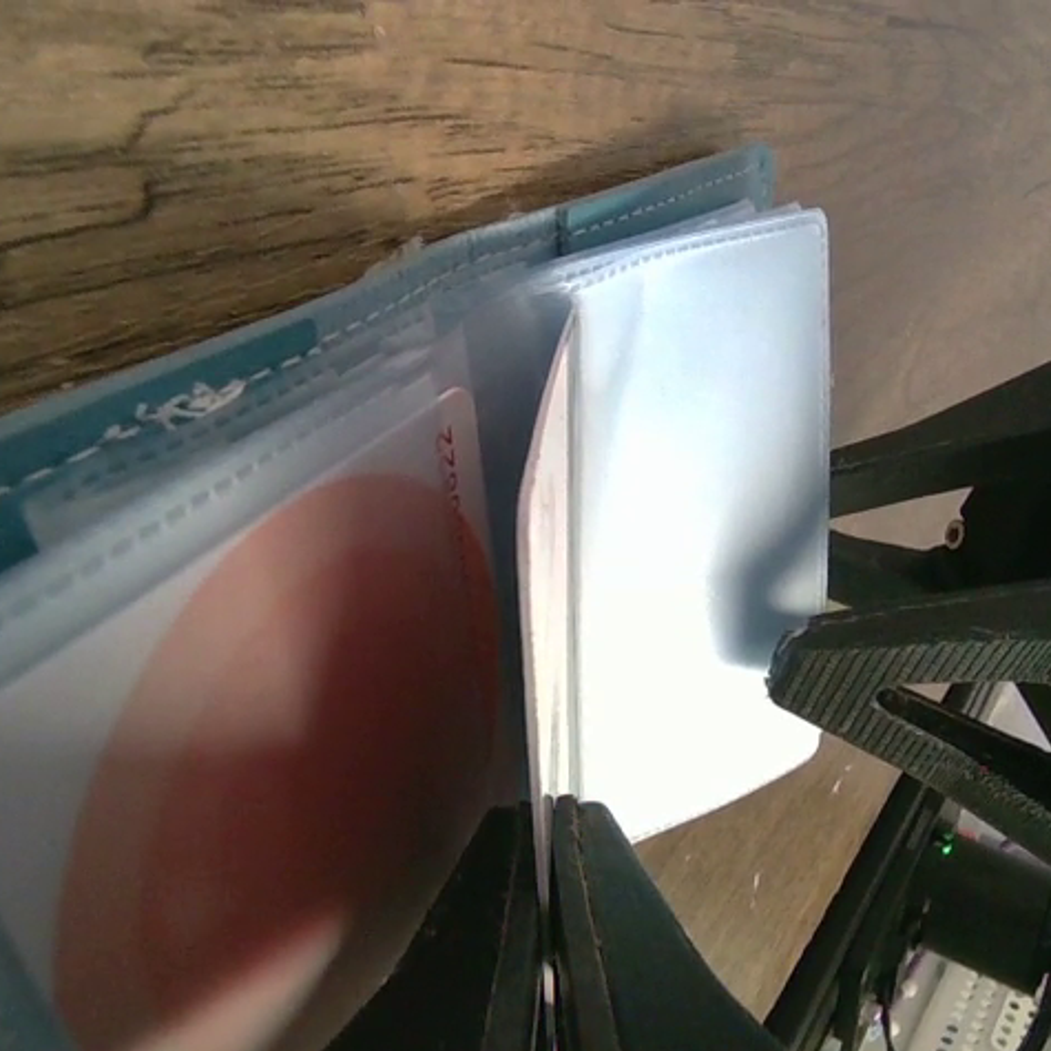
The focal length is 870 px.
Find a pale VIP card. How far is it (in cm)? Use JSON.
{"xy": [235, 784], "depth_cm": 8.1}
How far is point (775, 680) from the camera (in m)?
0.131
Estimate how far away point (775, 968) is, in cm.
29.2
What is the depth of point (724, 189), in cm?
13.6
